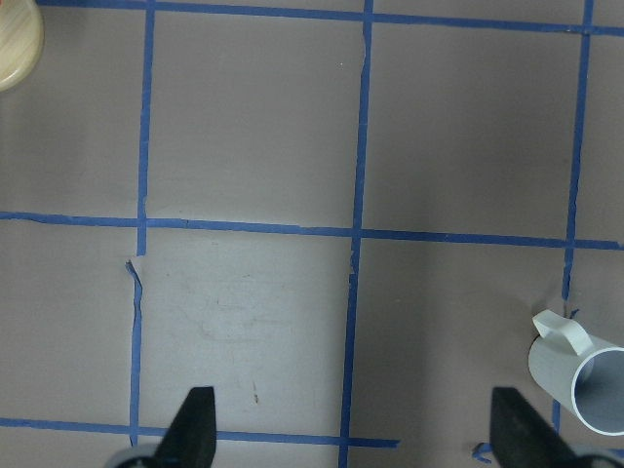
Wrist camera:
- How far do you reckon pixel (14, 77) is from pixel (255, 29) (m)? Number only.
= 0.262
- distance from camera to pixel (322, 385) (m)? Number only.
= 0.512
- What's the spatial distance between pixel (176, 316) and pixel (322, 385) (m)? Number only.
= 0.182
